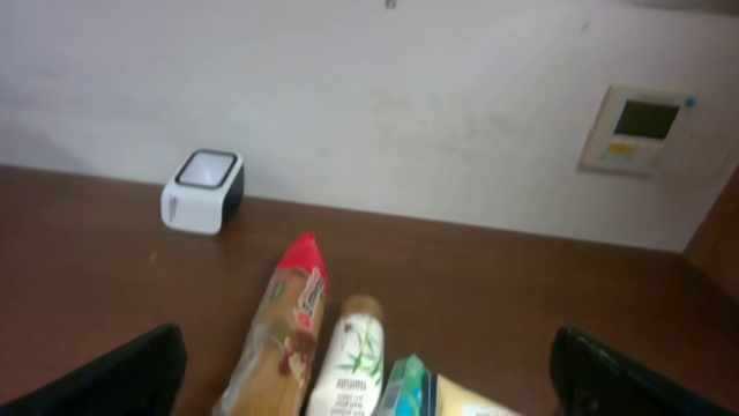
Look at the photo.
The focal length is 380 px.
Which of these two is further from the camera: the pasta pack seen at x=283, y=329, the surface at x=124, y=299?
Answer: the surface at x=124, y=299
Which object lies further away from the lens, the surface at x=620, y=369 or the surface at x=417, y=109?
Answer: the surface at x=417, y=109
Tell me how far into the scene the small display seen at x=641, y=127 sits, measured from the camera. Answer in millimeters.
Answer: 578mm
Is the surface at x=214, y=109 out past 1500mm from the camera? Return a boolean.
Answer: false
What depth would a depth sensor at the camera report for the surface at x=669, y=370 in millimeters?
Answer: 417mm
